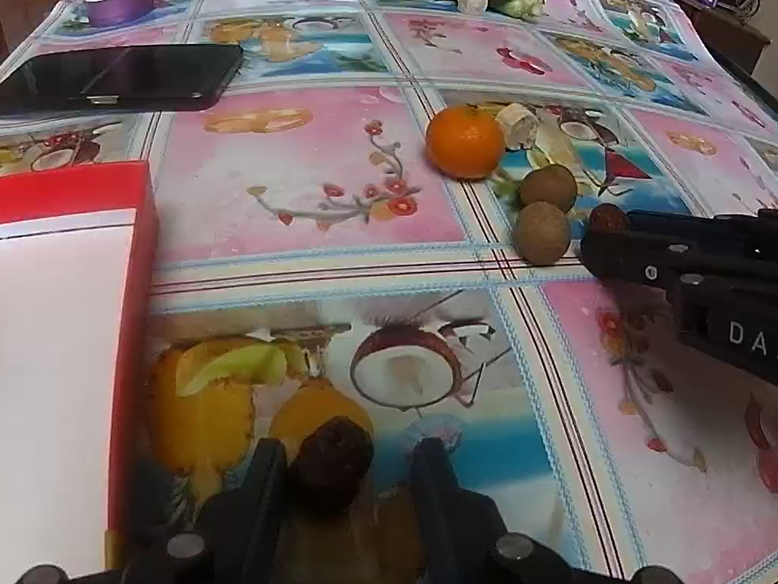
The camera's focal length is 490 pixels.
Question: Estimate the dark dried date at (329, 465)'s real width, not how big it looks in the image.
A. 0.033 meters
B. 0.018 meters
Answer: B. 0.018 meters

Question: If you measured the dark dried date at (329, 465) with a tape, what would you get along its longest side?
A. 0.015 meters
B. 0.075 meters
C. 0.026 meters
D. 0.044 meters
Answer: C. 0.026 meters

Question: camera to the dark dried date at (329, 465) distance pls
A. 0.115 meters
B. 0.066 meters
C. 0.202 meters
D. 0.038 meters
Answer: A. 0.115 meters

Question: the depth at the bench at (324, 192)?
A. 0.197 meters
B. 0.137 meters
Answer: A. 0.197 meters

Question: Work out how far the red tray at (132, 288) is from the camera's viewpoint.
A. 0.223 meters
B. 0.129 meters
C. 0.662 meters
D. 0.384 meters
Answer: B. 0.129 meters

